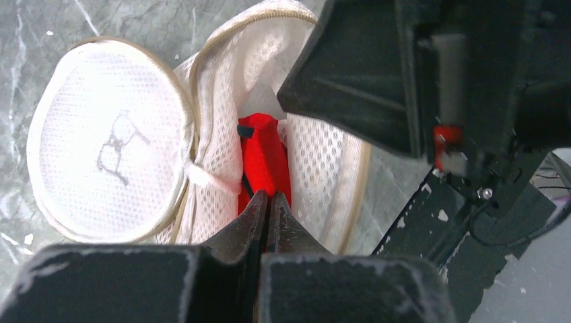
Subtracting the depth of the spot at pixel (301, 77) from that of the spot at pixel (114, 230) gives 81 mm.
Subtracting the depth of the spot at pixel (123, 194) from that of the spot at pixel (493, 268) gives 64 mm.
Subtracting the depth of the spot at pixel (87, 300) from that of the spot at pixel (110, 65) gives 174 mm.
The camera is separated from the spot at pixel (362, 22) by 92 mm.
